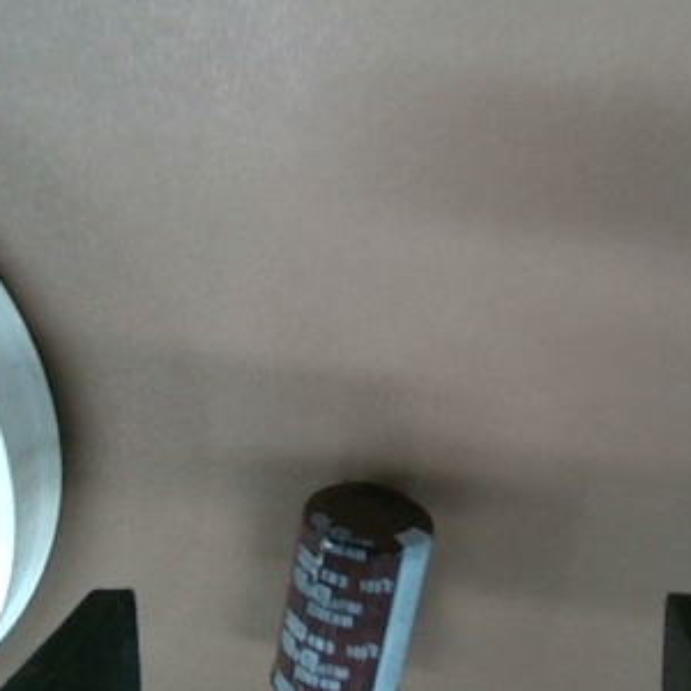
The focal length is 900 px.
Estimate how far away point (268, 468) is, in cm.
21.3
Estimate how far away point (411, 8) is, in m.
0.19
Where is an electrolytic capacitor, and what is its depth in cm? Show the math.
Location: (351, 602)
Endpoints: (286, 592), (414, 617)
Size in the image = √((414 - 286)² + (617 - 592)²) = 130 px
Actual size ≈ 2.9 cm
Distance from the camera = focal length · actual size / size in the image = 900 · 2.9 / 130 = 20.1 cm
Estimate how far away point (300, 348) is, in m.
0.20
